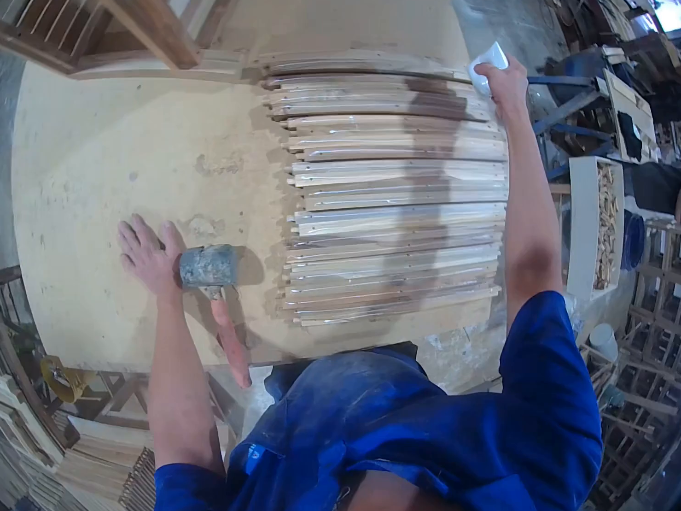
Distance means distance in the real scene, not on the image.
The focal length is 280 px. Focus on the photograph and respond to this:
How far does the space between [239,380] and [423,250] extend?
42.8cm

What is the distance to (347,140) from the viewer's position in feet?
1.438

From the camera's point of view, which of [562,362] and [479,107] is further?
[479,107]

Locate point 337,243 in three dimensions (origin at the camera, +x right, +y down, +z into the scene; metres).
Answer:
(-0.006, -0.019, 0.469)

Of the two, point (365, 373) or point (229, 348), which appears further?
point (229, 348)

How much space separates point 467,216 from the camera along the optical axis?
1.629 feet

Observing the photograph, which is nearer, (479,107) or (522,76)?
(522,76)

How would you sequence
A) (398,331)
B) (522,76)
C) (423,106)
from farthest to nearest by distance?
1. (398,331)
2. (423,106)
3. (522,76)

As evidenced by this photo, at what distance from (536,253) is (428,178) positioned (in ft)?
0.764

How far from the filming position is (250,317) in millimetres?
503

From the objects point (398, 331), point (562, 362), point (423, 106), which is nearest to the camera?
point (562, 362)

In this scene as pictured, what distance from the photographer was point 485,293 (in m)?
0.539

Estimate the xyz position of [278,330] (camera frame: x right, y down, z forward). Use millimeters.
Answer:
(-115, 142, 514)

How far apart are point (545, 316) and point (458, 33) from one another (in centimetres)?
57.9

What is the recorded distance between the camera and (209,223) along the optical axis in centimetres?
46.1

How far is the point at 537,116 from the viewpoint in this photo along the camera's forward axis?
1329 mm

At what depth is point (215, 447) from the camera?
0.257 m

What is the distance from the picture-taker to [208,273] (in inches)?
15.96

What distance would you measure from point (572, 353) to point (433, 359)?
1.473m

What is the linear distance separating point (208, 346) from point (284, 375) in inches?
6.95

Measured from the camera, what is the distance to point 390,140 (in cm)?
44.7

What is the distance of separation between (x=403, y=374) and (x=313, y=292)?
0.667 ft

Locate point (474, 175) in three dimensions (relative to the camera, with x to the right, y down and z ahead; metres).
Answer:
(0.258, -0.149, 0.484)
